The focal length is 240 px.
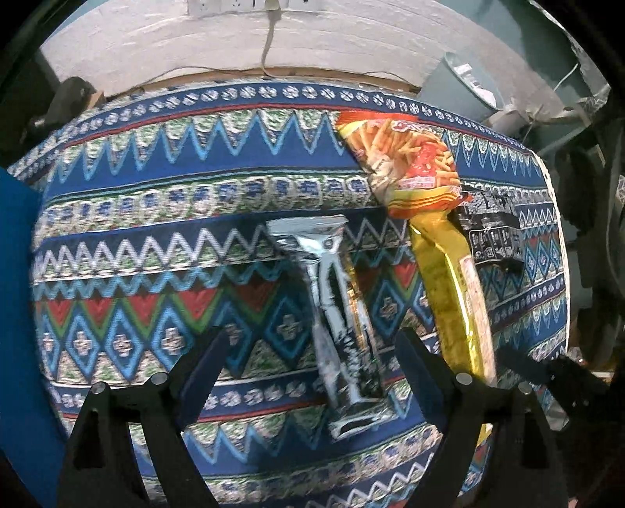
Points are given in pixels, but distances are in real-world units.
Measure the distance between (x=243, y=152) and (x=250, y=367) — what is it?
137 millimetres

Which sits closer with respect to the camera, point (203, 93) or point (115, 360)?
point (115, 360)

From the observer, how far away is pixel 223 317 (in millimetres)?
132

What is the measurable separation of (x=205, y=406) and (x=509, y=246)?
0.848ft

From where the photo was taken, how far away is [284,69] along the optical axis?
564 millimetres

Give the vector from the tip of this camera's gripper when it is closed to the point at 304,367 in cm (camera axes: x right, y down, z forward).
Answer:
(-0.4, 3.0, 1.0)

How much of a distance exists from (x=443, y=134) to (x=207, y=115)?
19.9 centimetres

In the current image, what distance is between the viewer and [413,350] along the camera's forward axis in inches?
3.43

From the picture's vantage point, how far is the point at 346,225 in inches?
6.21

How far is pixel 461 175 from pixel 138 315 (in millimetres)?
283

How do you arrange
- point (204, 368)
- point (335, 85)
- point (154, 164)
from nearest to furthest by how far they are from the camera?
point (204, 368) < point (154, 164) < point (335, 85)

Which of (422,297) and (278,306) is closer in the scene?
(278,306)

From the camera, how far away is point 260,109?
140mm

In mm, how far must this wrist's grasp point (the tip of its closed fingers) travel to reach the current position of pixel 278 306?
24

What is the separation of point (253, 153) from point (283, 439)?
0.623ft

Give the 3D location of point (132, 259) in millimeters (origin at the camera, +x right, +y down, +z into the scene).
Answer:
(-109, -3, 117)

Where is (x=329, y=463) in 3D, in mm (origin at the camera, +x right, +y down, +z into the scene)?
(13, 142, 126)

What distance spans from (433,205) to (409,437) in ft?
0.566

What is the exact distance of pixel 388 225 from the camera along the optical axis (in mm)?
166

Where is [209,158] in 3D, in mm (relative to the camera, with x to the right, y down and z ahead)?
(-66, -69, 136)

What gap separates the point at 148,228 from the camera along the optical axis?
0.122 metres

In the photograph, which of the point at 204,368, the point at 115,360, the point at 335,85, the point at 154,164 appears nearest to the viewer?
the point at 204,368

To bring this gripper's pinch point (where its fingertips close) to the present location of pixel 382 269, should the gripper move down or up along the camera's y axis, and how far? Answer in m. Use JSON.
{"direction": "up", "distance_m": 0.031}

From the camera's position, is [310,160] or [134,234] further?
[310,160]

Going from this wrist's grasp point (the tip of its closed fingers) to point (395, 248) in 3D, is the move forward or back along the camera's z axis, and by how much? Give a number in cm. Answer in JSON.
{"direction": "forward", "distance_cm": 3.6}

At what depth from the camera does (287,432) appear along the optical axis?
12.8cm

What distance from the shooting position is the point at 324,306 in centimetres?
12.1
